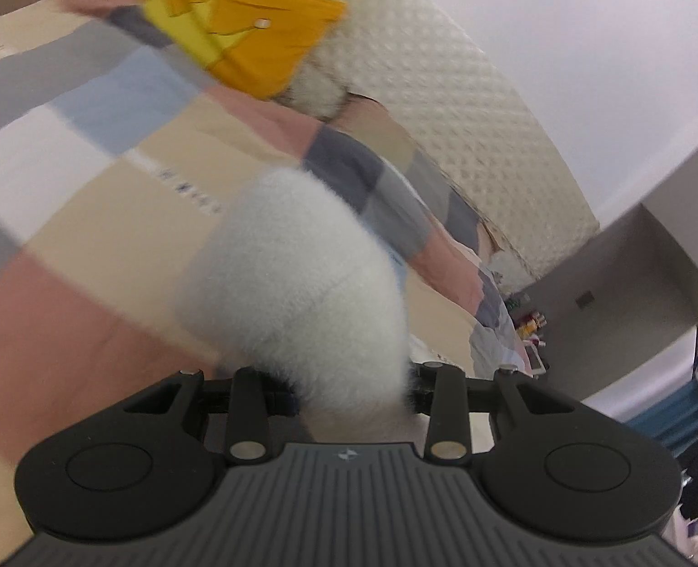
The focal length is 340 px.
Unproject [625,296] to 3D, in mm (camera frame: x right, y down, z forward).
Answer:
(1285, 73, 1216)

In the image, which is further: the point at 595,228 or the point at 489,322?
the point at 595,228

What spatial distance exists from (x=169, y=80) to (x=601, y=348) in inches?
69.72

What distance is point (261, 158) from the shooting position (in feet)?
1.958

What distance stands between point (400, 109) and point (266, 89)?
389 mm

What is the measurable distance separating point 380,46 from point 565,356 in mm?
1483

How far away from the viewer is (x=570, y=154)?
3.269ft

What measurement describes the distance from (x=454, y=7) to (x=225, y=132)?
78.7 centimetres

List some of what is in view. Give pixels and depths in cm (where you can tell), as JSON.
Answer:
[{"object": "grey cabinet", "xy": [623, 303], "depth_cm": 121.3}, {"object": "patchwork bedspread", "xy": [100, 176], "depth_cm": 34.1}, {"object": "cream quilted headboard", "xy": [464, 112], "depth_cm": 89.2}, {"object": "yellow crown-print cushion", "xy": [259, 35], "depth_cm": 65.1}, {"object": "fluffy white garment", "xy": [277, 239]}]

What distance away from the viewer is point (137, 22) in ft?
1.518

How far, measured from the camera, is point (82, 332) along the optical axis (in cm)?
25.4

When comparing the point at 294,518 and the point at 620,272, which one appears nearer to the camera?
the point at 294,518

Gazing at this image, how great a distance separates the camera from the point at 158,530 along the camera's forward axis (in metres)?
0.038

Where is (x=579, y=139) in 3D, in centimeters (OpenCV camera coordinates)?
(83.2, -51.1, 95.6)

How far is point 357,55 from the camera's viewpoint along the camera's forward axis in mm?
801

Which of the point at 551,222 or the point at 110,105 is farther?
the point at 551,222

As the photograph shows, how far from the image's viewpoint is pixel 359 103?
2.783 feet

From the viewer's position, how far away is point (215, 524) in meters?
0.042
